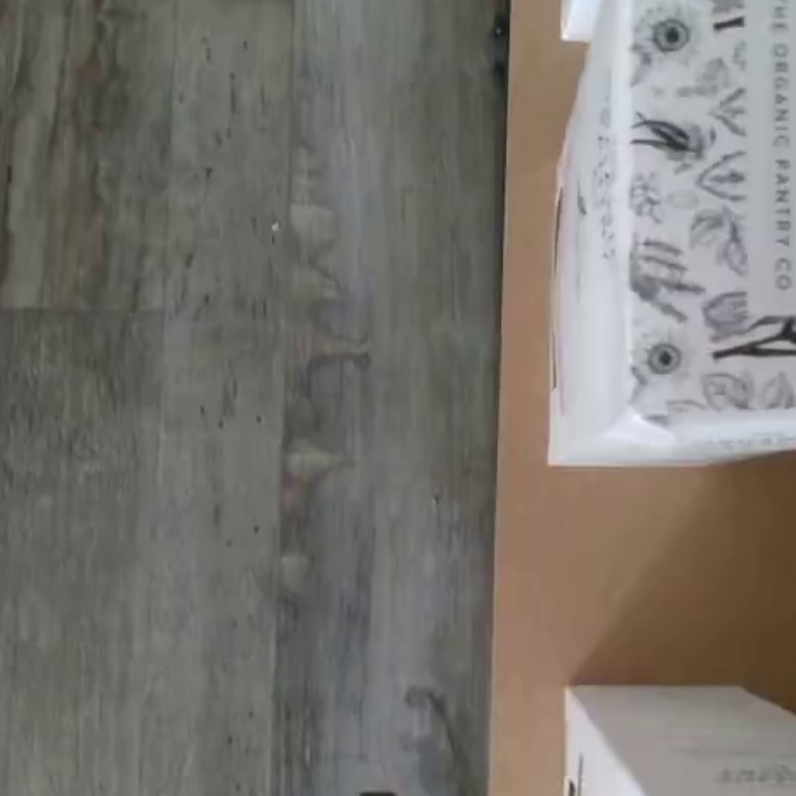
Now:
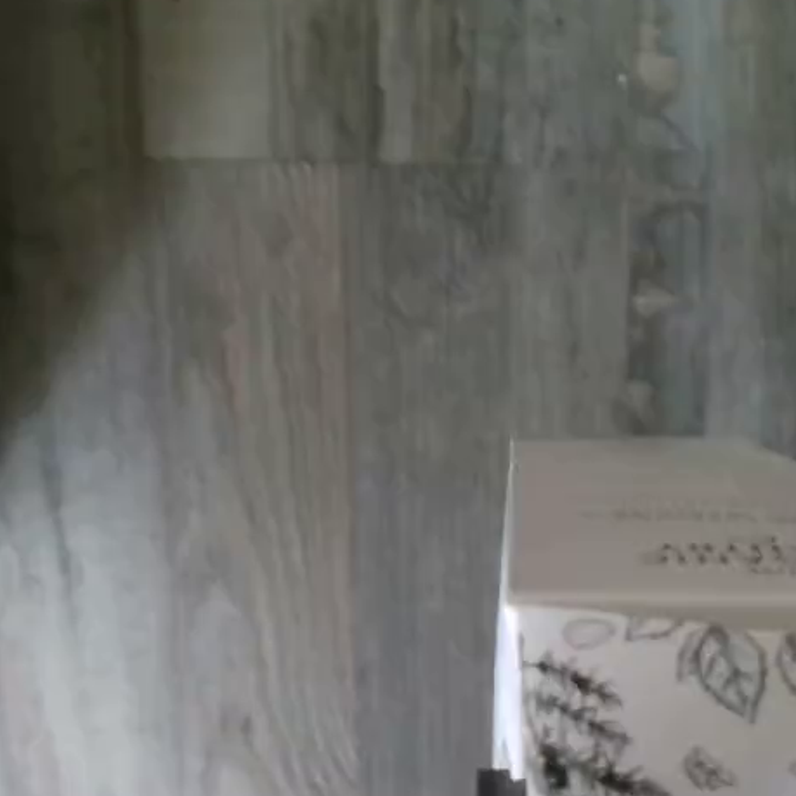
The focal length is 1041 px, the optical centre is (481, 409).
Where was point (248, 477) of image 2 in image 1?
out of view
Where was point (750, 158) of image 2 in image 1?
[412, 309]
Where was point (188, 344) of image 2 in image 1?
out of view
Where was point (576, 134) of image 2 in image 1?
[224, 281]
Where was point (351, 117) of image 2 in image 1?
out of view
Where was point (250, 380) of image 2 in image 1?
out of view
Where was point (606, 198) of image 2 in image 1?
[256, 348]
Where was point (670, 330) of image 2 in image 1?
[329, 493]
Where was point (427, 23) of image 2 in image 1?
[66, 169]
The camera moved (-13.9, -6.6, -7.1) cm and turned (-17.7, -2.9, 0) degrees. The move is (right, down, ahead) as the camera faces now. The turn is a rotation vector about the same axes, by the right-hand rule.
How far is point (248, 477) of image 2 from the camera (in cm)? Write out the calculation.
Same point in image 1: out of view, so can't triangulate
Depth: about 54.1 cm
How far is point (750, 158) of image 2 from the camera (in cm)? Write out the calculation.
Same point in image 1: (412, 309)
Lens distortion: small
Without the rotation = (412, 309) rotated by (17.7, 2.9, 0) degrees = (462, -36)
Disparity in x = 462 - 750 = -288 px
Pixels from centre = 462 - 481 = -19 px
Depth = (focal length * move right - pixels from centre * move ahead) / disparity = (1041 * (-13.9) - (-19) * (-7.1)) / (-288) = (-14469.9 - 134.9) / (-288) = -14604.8 / (-288) = 50.7 cm
